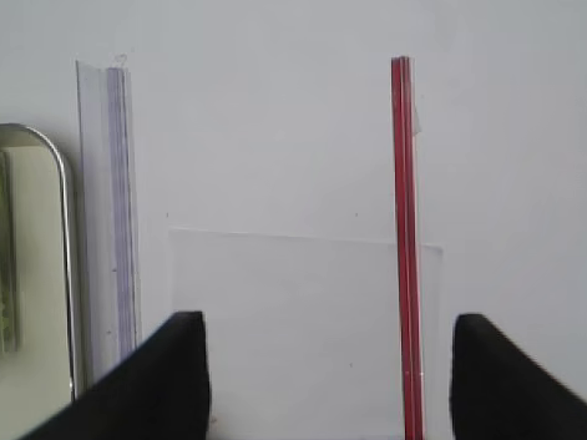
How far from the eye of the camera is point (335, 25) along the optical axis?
338mm

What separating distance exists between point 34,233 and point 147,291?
76 millimetres

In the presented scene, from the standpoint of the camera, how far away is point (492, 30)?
1.067 ft

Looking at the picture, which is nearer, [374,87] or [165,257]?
[374,87]

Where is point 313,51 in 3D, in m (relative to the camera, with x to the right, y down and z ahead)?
(0.011, -0.096, 0.341)

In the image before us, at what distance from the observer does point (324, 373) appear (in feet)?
1.161

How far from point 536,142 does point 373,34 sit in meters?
0.109

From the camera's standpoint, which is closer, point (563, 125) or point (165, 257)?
point (563, 125)

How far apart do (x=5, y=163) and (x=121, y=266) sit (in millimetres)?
90

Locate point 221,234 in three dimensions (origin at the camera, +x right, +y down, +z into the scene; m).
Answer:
(-0.042, 0.009, 0.358)

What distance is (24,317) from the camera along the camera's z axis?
378 mm

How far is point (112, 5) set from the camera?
357mm

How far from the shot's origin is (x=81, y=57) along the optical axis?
1.188 feet

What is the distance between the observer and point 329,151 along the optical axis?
344mm

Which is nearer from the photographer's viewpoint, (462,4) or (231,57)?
(462,4)

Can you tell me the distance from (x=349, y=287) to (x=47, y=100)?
208mm

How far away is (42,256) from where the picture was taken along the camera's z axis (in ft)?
1.228

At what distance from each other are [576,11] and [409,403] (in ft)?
0.948

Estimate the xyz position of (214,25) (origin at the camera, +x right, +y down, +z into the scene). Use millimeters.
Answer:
(-45, -112, 349)

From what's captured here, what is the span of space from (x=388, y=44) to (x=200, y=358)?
10.17 inches

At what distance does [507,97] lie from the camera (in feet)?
1.072
